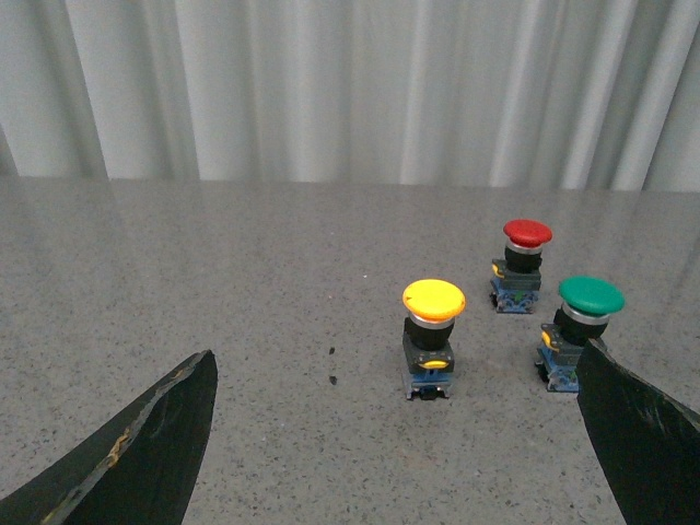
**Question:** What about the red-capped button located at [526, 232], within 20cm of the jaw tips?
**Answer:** no

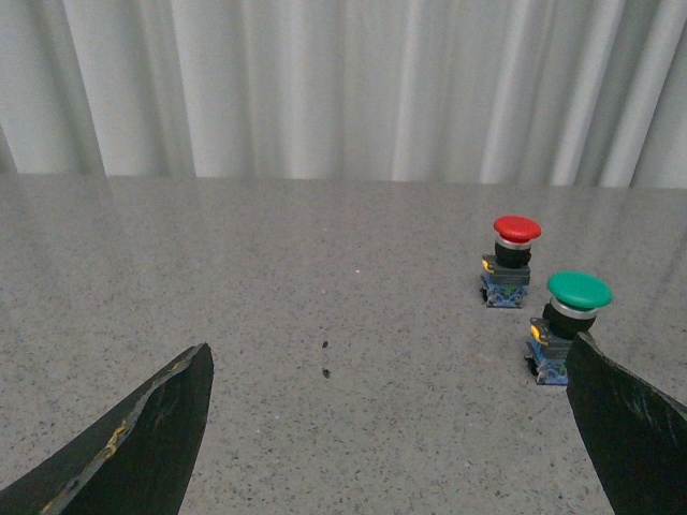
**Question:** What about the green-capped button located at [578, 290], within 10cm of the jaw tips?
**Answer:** no

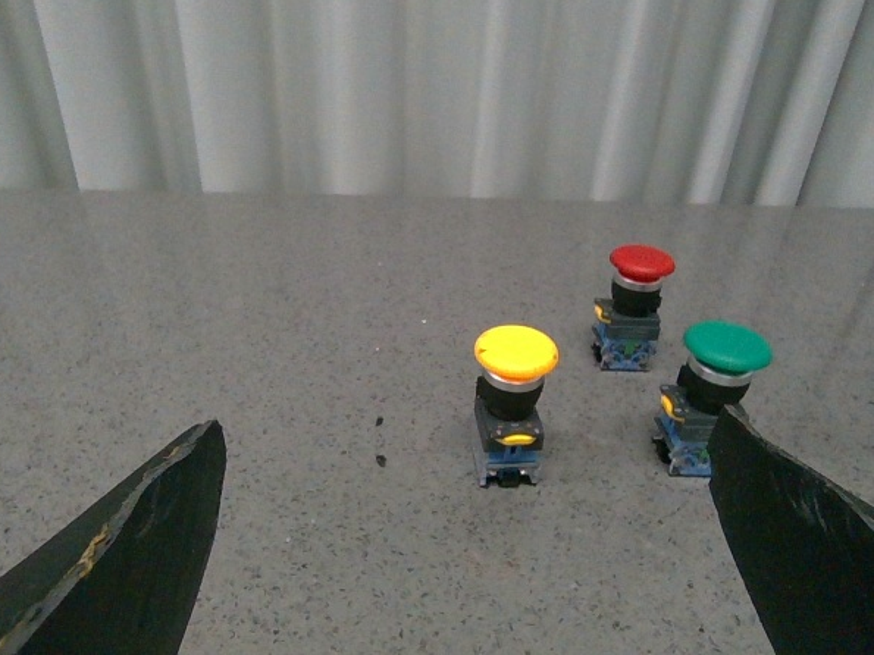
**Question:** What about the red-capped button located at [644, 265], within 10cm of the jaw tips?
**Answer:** no

